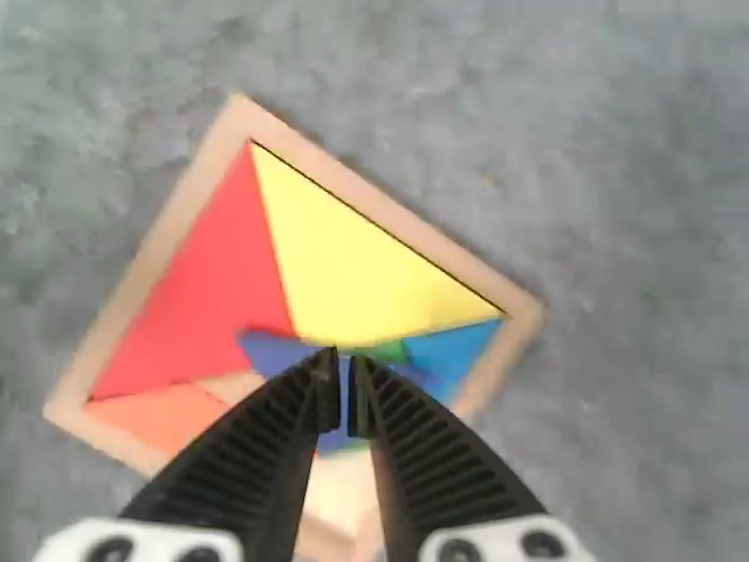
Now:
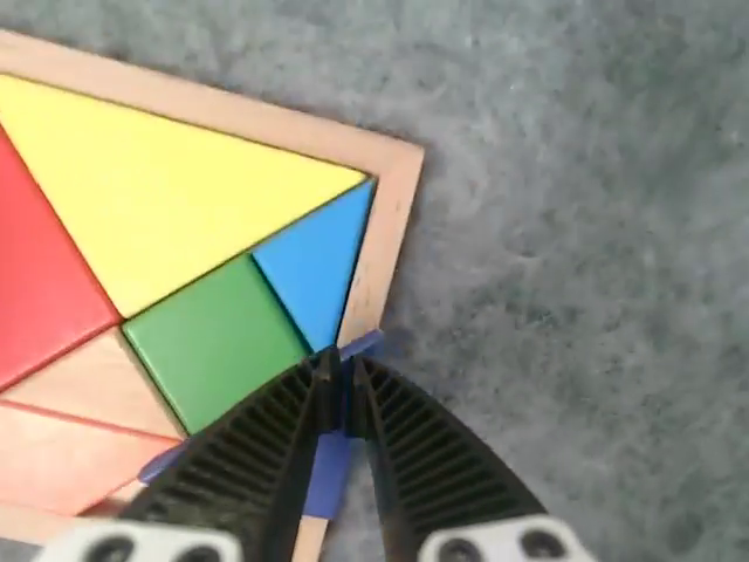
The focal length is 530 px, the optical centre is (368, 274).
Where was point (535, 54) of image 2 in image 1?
[641, 263]
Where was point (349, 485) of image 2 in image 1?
hidden
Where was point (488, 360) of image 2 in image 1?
[530, 461]
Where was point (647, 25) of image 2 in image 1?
[723, 269]
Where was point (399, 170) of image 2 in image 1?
[525, 317]
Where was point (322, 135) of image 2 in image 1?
[479, 274]
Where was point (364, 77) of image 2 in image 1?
[519, 238]
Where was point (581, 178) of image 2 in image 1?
[639, 358]
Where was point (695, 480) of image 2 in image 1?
out of view
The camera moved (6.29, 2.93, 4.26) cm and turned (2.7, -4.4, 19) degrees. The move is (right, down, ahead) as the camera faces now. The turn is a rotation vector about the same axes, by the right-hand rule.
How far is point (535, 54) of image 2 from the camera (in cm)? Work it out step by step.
Match in image 1: (641, 263)
Lens distortion: small
With the camera's turn undone = (641, 263) rotated by (-2.7, 4.4, -19) degrees = (677, 189)
Disparity in x = 677 - 535 = 142 px
Pixels from centre = 677 - 368 = 309 px
Depth = (focal length * move right - pixels from centre * move ahead) / disparity = (530 * 6.29 - 309 * 4.26) / 142 = (3333.7 - 1316.34) / 142 = 2017.36 / 142 = 14.2 cm
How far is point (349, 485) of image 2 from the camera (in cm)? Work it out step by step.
Match in image 1: hidden, so can't triangulate
Depth by eye: about 14.9 cm
